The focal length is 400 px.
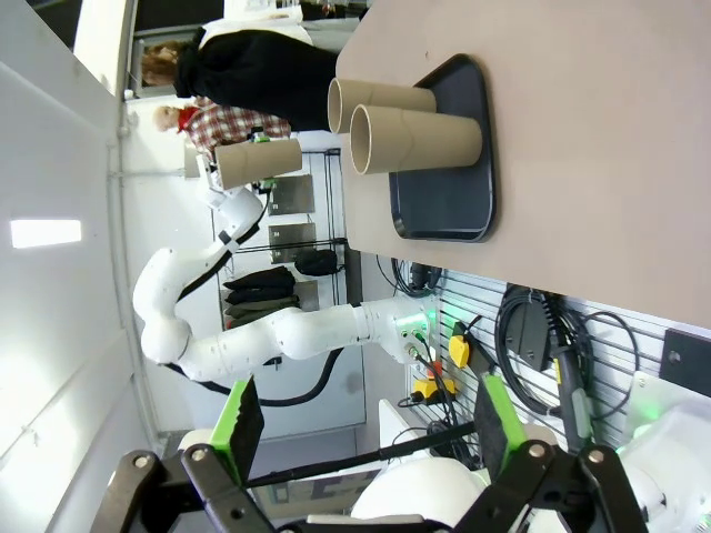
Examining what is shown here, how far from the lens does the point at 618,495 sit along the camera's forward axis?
74 mm

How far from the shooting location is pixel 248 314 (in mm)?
3972

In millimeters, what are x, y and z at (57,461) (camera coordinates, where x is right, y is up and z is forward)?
(-1896, -1166, 1845)

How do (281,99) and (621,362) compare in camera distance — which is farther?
(281,99)

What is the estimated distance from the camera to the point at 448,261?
2.040ft

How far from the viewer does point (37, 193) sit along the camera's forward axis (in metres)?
2.10

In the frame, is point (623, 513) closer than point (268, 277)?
Yes

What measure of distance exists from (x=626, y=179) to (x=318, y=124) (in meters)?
1.90

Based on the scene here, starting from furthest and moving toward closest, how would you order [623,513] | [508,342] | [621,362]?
1. [508,342]
2. [621,362]
3. [623,513]

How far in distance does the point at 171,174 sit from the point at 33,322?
2507 millimetres

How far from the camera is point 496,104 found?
1.470ft

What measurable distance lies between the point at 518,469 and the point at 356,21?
2.34 meters

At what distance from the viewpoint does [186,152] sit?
3987 mm

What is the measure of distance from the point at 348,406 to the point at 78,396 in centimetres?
283.5

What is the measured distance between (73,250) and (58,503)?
1.97m

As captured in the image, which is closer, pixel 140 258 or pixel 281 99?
pixel 281 99

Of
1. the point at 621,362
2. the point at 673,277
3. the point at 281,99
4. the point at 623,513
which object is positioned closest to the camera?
the point at 623,513

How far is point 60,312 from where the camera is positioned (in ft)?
7.87

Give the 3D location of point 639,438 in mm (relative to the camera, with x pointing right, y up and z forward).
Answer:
(320, -182, 349)

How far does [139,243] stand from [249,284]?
1403mm

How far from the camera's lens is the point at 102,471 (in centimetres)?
255.6

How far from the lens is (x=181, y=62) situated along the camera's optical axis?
1718mm

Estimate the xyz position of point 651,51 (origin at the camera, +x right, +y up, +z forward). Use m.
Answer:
(0.240, 0.184, 0.225)
